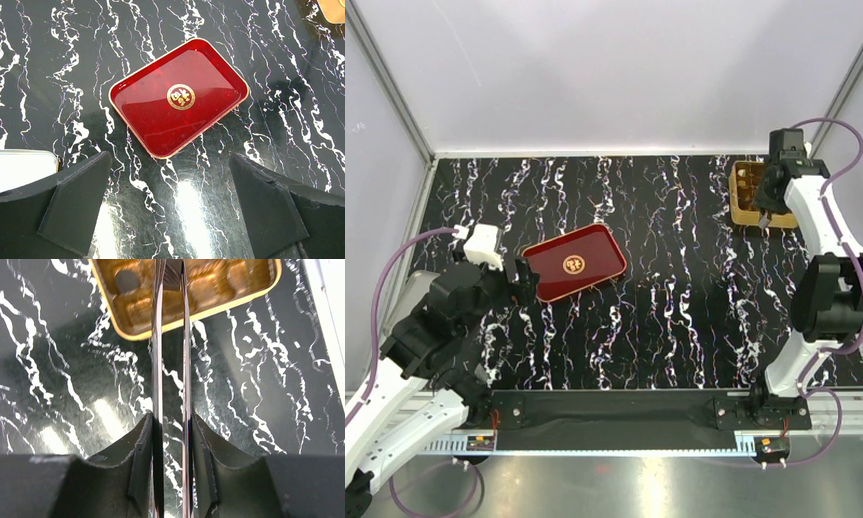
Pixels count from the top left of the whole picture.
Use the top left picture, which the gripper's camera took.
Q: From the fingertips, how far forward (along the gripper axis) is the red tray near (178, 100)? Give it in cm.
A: 23
